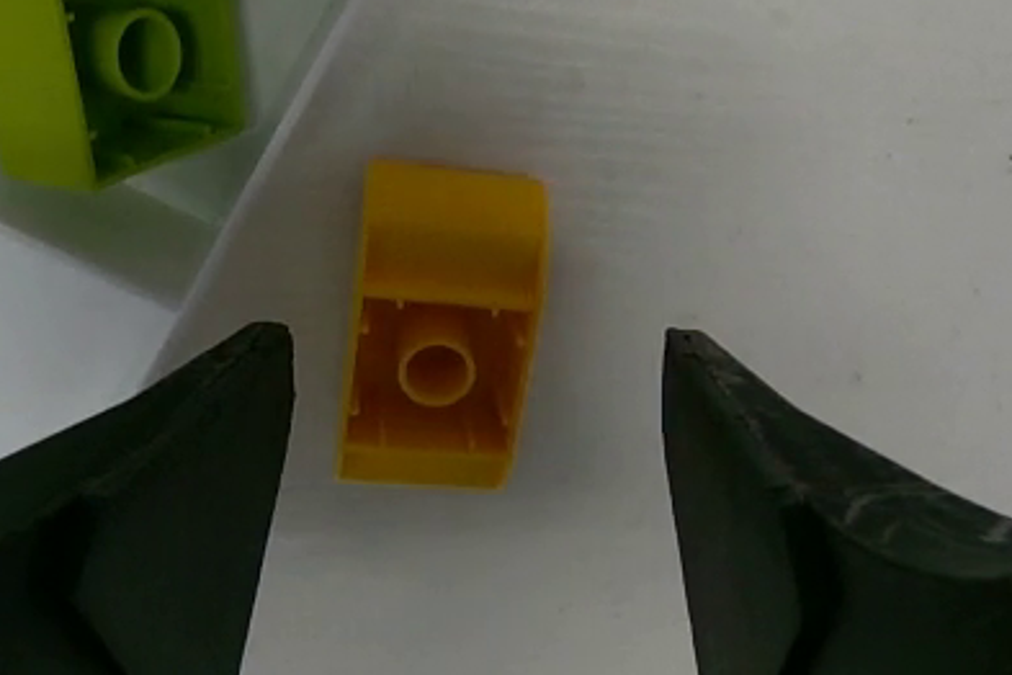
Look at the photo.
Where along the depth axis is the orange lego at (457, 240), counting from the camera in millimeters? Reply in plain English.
Somewhere near 170 millimetres.
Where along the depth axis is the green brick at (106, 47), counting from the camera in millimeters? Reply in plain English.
Somewhere near 140 millimetres.
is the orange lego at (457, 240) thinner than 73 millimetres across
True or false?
True
